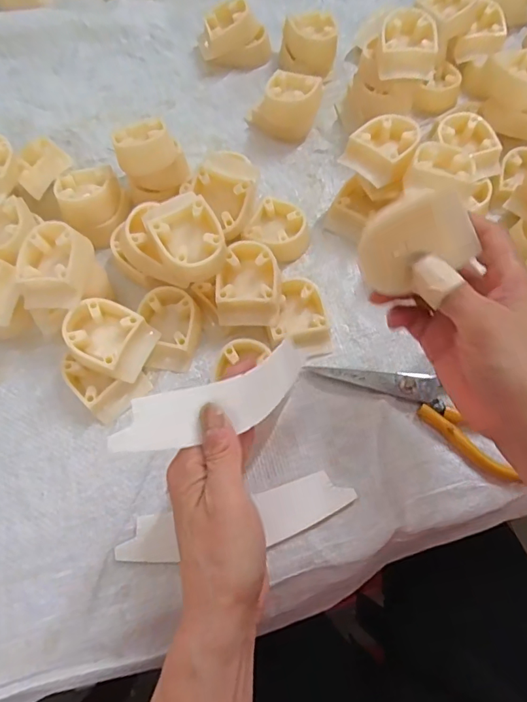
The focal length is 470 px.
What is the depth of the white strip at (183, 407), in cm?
27.9
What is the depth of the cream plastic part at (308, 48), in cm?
46.8
